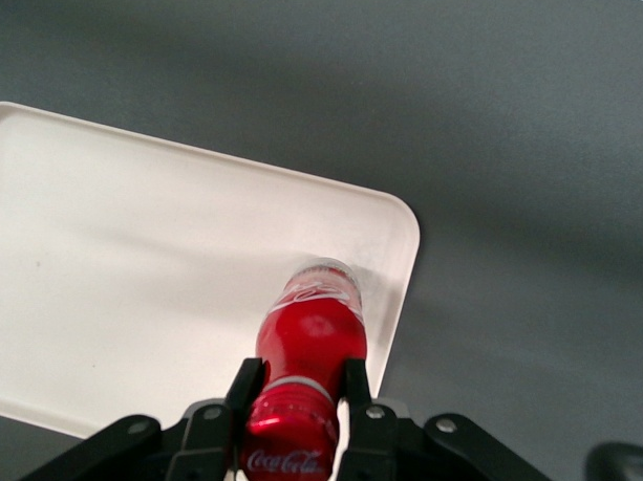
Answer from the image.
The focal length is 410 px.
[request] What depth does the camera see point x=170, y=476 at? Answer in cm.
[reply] 7.8
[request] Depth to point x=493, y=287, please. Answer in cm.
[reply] 32.0
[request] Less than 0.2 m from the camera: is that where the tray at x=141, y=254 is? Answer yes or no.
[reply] No
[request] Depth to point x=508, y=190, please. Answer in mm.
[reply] 312
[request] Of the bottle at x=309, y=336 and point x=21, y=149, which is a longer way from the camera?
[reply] point x=21, y=149
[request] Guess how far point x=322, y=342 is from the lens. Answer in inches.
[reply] 5.8
